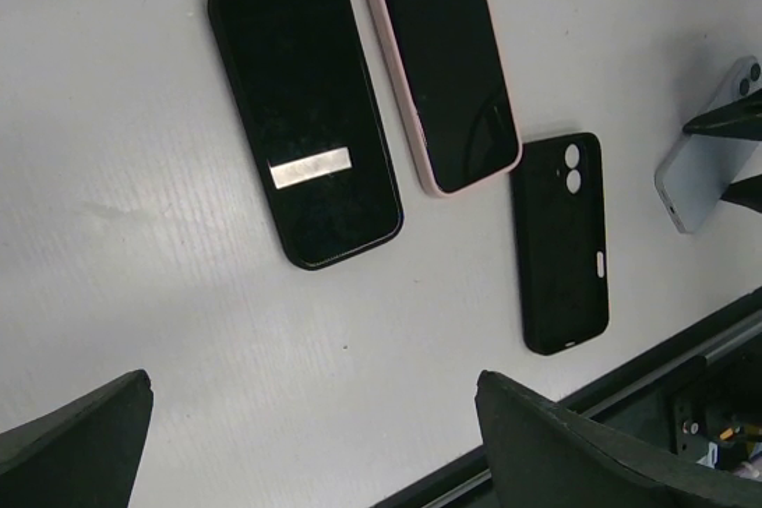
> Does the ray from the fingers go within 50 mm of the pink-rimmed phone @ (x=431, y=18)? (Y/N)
N
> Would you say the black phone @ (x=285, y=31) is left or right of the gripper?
I'd say left.
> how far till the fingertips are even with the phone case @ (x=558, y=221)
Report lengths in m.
The phone case @ (x=558, y=221): 0.218 m.
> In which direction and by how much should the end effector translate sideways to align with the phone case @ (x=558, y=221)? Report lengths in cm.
Should be 17.2 cm right.
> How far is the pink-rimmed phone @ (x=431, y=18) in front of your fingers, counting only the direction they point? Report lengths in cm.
About 24.6 cm along the axis.
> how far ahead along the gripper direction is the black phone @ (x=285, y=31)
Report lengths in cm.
Around 20.6 cm to go.
